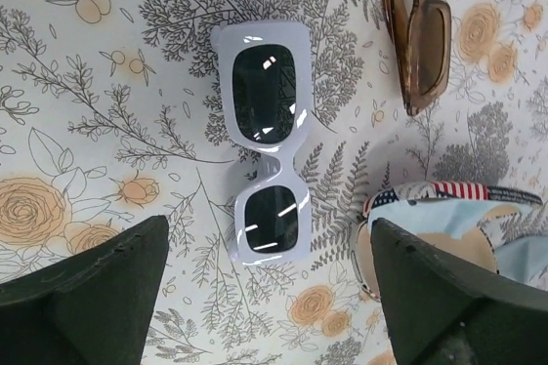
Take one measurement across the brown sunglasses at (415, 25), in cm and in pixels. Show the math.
Real size ~ 3.7 cm
Opposite edges: (387, 27), (450, 24)
Size in pixels = sqrt((450 - 387)**2 + (27 - 24)**2) = 63 px
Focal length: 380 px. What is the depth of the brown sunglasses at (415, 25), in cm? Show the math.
Depth = focal length * real size / size in pixels = 380 * 3.7 / 63 = 22.3 cm
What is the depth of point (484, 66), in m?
0.281
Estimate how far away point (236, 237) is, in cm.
22.7
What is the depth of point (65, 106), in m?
0.179
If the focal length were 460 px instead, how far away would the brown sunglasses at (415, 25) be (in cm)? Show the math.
Depth = focal length * real size / size in pixels = 460 * 3.7 / 63 = 27.0 cm
